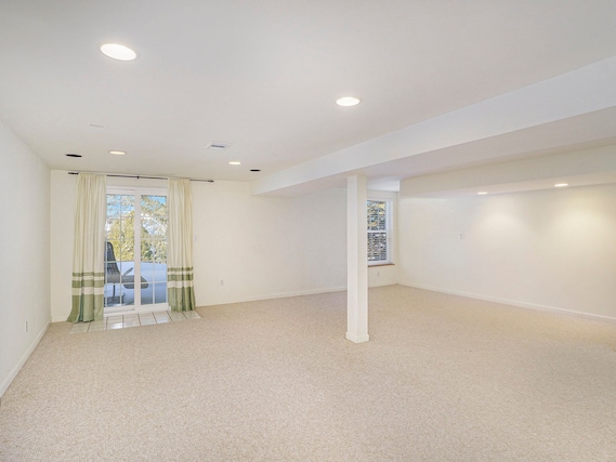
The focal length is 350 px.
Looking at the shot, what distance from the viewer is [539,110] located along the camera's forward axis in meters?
2.09

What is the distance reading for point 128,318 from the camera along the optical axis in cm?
539

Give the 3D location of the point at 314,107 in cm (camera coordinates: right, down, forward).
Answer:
(5, -90, 256)

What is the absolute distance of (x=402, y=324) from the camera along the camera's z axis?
498 centimetres

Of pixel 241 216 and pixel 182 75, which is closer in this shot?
pixel 182 75

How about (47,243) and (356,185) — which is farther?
(47,243)

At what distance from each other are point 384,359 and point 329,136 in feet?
7.67

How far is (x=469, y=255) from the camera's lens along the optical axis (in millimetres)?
6855

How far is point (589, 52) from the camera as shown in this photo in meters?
1.74

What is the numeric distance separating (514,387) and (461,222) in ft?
14.8

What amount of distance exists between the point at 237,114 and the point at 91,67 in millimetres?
1009

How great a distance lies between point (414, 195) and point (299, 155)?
285 cm

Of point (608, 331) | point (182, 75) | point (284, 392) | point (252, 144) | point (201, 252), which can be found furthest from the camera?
point (201, 252)

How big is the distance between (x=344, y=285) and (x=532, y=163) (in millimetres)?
4380

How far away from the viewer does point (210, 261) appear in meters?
6.30

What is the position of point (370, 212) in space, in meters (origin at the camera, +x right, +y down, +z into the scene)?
(1.48, -0.43, 8.21)

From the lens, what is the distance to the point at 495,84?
2128mm

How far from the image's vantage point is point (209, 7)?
1.39 meters

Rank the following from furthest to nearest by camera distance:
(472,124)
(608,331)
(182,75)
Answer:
(608,331)
(472,124)
(182,75)

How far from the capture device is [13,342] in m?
3.28

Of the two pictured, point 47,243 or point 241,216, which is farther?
point 241,216

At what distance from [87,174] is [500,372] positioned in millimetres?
5938

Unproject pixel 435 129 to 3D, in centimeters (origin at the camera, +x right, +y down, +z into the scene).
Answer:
(101, -80, 276)
